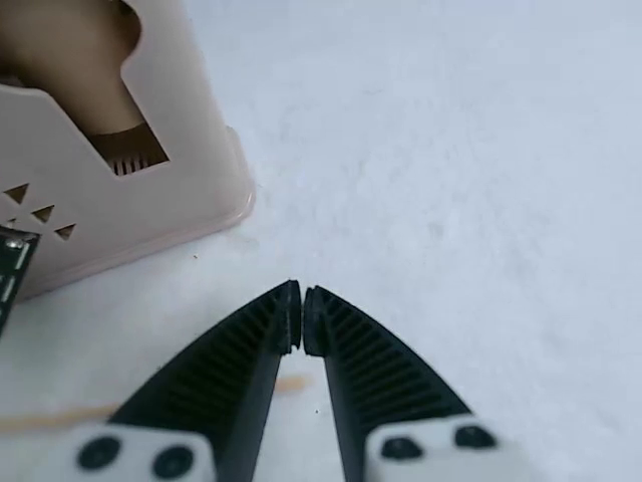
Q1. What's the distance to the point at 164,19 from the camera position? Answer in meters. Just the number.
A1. 0.134

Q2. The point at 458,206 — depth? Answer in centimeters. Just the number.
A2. 23.9

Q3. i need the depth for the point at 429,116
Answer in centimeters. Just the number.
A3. 27.1

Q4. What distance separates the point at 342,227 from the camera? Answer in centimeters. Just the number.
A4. 24.0

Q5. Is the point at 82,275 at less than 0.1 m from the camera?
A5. nope

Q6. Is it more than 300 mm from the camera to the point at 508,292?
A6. nope

